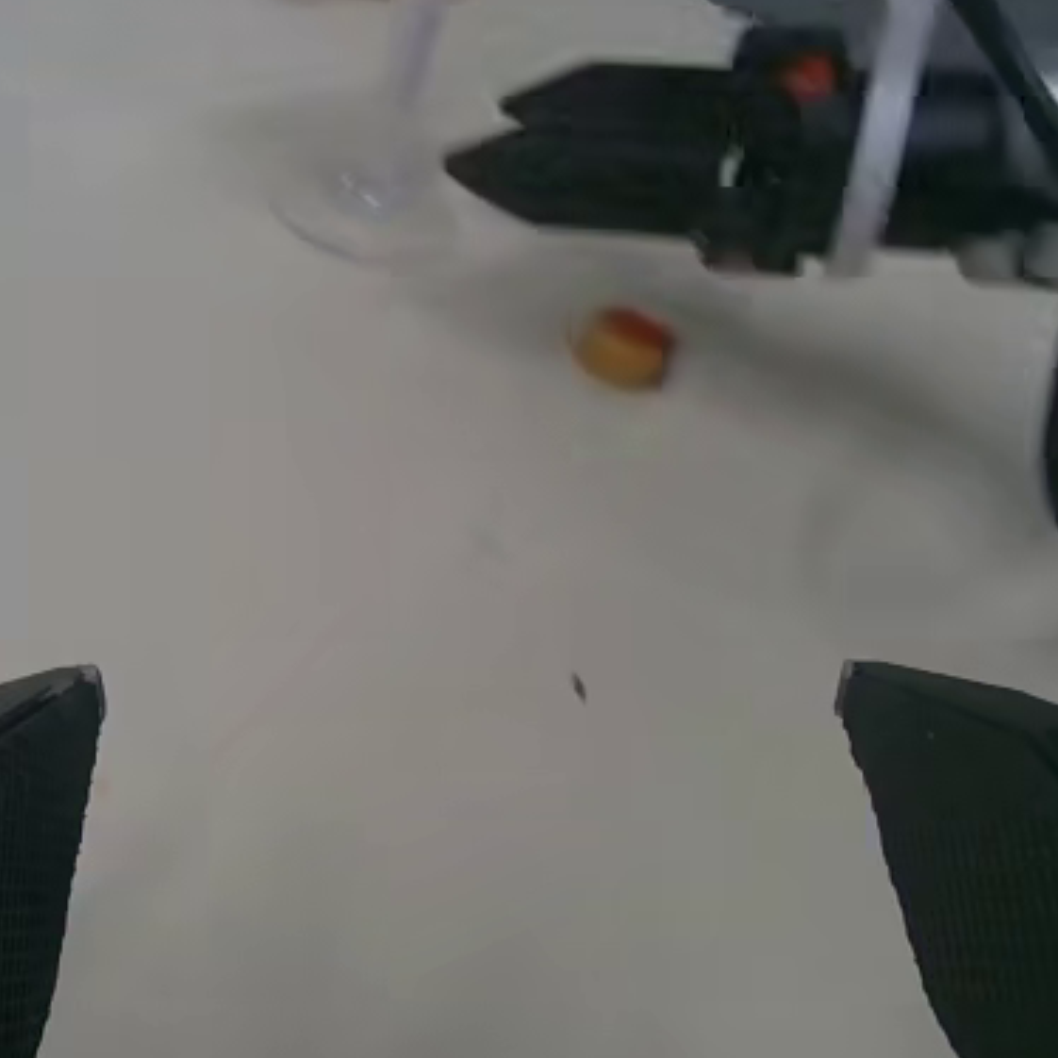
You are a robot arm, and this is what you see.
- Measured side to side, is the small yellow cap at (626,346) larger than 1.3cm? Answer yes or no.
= Yes
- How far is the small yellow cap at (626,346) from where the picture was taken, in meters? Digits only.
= 0.338
